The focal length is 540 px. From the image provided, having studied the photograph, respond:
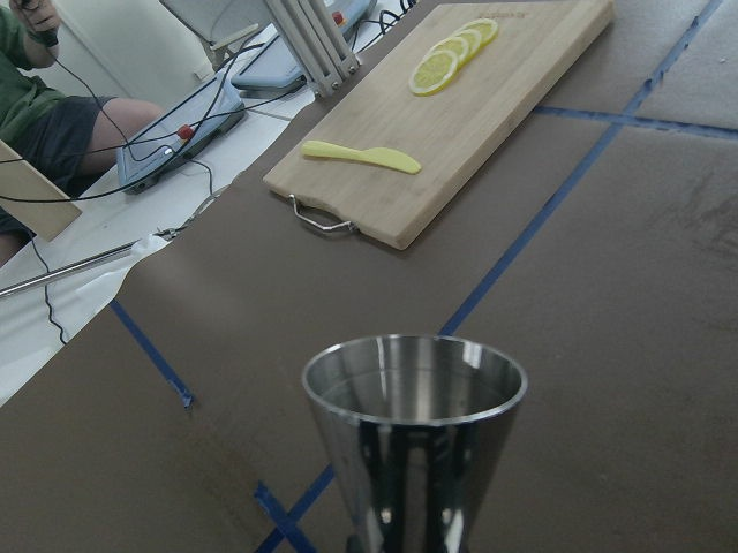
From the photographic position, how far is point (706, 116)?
1.305 ft

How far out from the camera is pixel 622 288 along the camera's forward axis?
13.49 inches

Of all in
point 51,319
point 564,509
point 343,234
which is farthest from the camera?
point 51,319

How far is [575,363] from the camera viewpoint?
32.5 cm

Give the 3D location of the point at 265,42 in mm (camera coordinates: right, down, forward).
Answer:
(-231, -529, 1191)

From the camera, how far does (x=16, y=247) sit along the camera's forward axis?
1.261m

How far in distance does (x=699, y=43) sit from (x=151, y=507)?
0.581 m

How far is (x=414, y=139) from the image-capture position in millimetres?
523

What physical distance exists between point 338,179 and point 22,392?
1.384 ft

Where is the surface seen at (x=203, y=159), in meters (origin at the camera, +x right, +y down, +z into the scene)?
(-0.315, -0.228, 1.017)

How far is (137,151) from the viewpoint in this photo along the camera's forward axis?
1116 millimetres

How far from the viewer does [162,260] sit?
0.631 meters

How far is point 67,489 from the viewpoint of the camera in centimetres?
45.9

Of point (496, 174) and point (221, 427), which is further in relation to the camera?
point (496, 174)

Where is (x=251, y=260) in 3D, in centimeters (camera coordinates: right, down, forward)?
(-12.0, -1.9, 54.9)

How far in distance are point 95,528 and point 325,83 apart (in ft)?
1.765

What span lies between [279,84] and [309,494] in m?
0.843

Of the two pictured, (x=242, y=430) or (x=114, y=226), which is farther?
(x=114, y=226)

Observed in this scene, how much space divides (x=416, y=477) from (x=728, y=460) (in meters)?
0.182

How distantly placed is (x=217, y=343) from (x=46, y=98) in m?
1.263

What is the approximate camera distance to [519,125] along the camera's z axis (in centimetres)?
49.1

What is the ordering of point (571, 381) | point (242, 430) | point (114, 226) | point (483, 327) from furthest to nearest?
point (114, 226) > point (242, 430) > point (483, 327) > point (571, 381)

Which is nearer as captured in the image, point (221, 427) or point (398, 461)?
point (398, 461)
